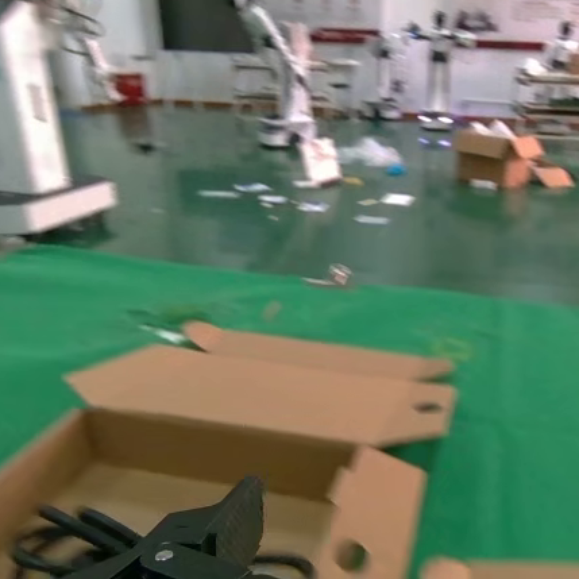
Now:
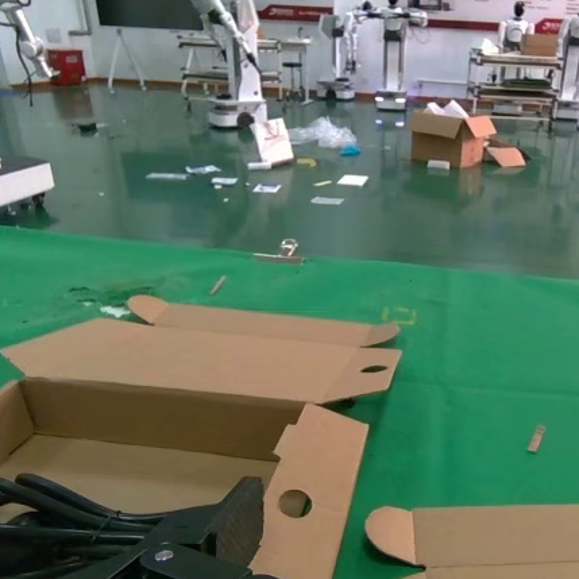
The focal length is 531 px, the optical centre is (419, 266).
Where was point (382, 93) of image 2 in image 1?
[428, 113]
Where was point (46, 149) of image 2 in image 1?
[108, 167]
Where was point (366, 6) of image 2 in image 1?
[413, 27]
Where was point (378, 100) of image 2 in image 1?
[423, 120]
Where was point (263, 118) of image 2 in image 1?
[311, 137]
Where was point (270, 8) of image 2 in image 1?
[320, 31]
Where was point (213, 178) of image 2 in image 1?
[262, 196]
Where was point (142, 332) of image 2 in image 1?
[198, 360]
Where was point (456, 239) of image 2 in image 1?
[501, 260]
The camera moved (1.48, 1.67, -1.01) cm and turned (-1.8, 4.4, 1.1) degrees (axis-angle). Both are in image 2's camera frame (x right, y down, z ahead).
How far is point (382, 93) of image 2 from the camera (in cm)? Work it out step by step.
In image 1: (428, 113)
Lens distortion: small
Without the rotation = (428, 113) rotated by (1.8, -4.4, -1.1) degrees = (384, 95)
Parallax in x = 384 - 382 = 2 px, too small to triangulate
Estimated depth: about 576.8 cm
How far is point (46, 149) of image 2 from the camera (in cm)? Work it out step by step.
In image 1: (108, 167)
Lens distortion: too large to triangulate
Estimated depth: about 384.5 cm
